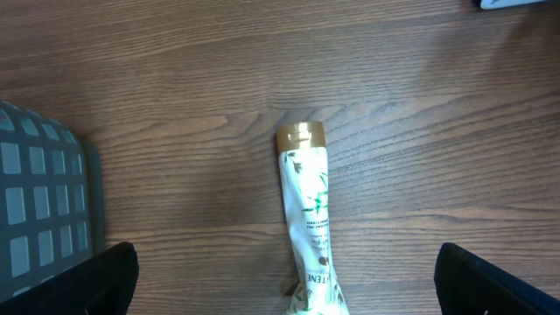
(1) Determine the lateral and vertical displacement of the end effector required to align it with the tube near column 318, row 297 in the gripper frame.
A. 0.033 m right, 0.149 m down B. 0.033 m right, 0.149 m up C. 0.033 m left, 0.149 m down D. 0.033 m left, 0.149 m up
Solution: A. 0.033 m right, 0.149 m down
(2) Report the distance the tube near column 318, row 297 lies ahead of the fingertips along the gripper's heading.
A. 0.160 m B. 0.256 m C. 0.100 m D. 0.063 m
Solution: C. 0.100 m
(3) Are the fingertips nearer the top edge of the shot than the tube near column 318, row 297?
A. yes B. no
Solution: A. yes
